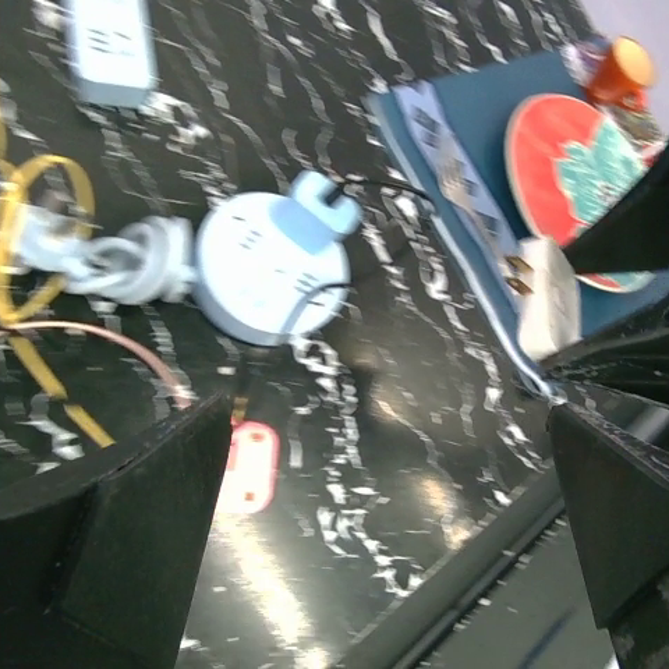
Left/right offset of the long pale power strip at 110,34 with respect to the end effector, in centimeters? left by 18.6 centimeters
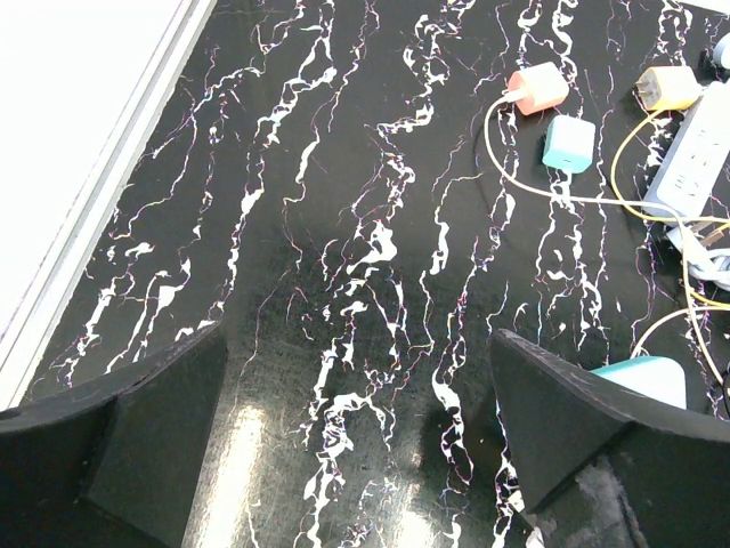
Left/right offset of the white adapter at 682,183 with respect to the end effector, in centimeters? right by 29.8 centimeters
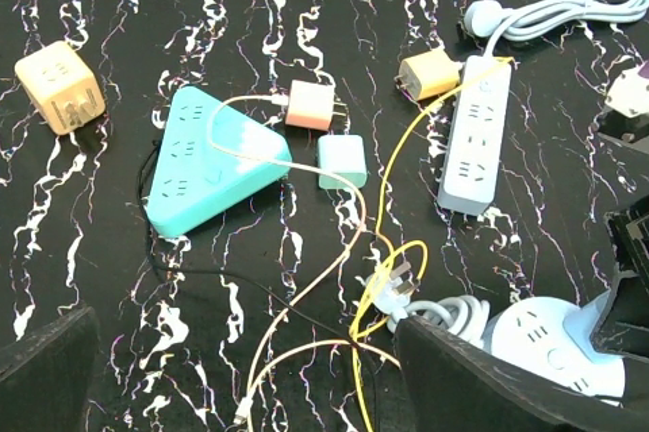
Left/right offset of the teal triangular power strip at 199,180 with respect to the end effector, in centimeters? left by 5.0 centimeters
